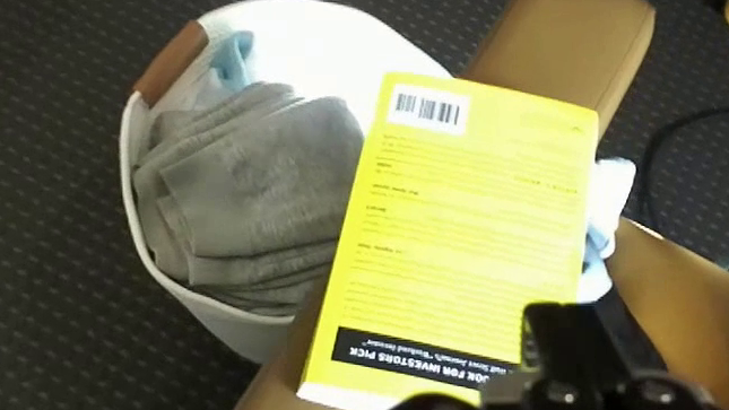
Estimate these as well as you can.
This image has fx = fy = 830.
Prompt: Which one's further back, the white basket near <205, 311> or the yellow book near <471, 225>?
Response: the white basket

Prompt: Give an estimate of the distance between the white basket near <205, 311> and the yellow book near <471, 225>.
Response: 488 mm

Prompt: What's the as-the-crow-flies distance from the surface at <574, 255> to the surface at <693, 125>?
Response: 1073 mm

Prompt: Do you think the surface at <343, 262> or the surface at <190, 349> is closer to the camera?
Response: the surface at <343, 262>

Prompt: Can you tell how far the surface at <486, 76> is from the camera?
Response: 568 mm

